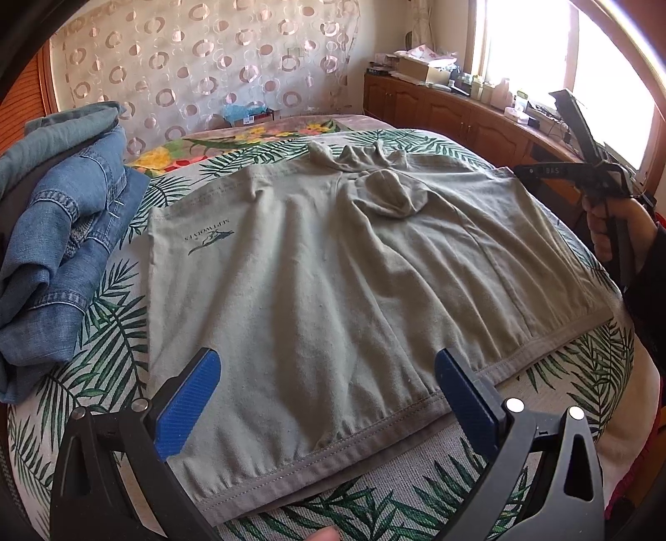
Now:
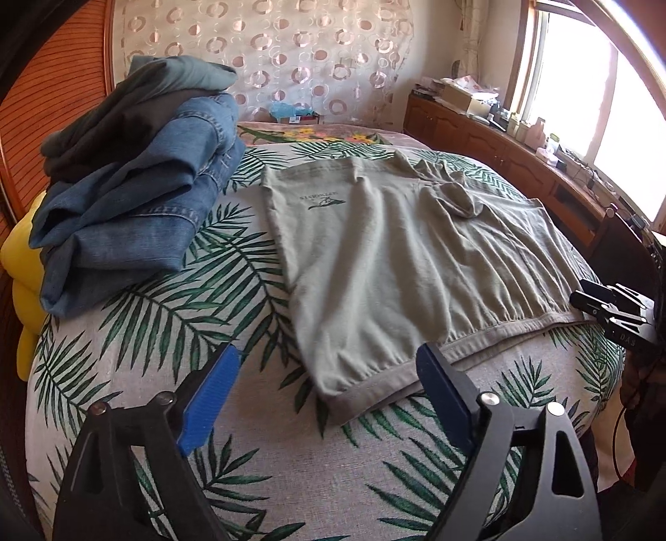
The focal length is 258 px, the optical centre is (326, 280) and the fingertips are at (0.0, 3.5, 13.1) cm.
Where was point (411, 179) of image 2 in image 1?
[331, 176]
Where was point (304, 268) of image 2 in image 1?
[166, 345]
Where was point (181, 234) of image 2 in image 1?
[62, 323]
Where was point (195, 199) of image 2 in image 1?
[75, 275]
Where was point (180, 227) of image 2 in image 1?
[60, 316]
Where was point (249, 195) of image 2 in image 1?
[140, 246]
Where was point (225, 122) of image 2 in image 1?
[85, 182]
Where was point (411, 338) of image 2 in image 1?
[281, 438]
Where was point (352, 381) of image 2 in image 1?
[196, 497]
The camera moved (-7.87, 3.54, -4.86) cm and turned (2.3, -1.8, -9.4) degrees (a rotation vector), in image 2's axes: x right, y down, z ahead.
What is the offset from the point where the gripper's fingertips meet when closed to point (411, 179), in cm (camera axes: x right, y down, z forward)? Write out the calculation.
In image 1: (331, 176)
Lens distortion: too large to triangulate
Estimated depth ~ 28.9 cm
Right of the camera ~ 10.6 cm
Down from the camera ~ -12.5 cm
From the fingertips = (right, down, depth) - fingertips = (10.6, -12.5, 28.9) - (0.0, 3.5, 13.1) = (10.6, -16.0, 15.8) cm
Between the fingers? no
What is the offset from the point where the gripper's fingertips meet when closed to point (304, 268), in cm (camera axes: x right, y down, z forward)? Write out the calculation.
In image 1: (166, 345)
Lens distortion: too large to triangulate
Estimated depth ~ 17.4 cm
Right of the camera = (x - centre x) * depth / focal length = (304 - 326) * 17.4 / 258 = -1.5 cm
Down from the camera = (y - centre y) * depth / focal length = (268 - 280) * 17.4 / 258 = -0.8 cm
From the fingertips = (right, down, depth) - fingertips = (-1.5, -0.8, 17.4) - (0.0, 3.5, 13.1) = (-1.5, -4.3, 4.3) cm
Between the fingers? no
